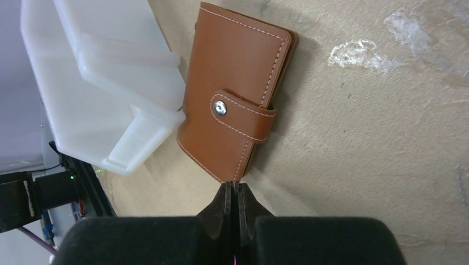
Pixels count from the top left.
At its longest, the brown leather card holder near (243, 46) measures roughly 10 centimeters.
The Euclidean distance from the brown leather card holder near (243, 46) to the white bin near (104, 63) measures 8 centimeters.
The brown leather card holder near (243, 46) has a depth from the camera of 13 centimeters.
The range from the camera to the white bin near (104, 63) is 14 centimeters.
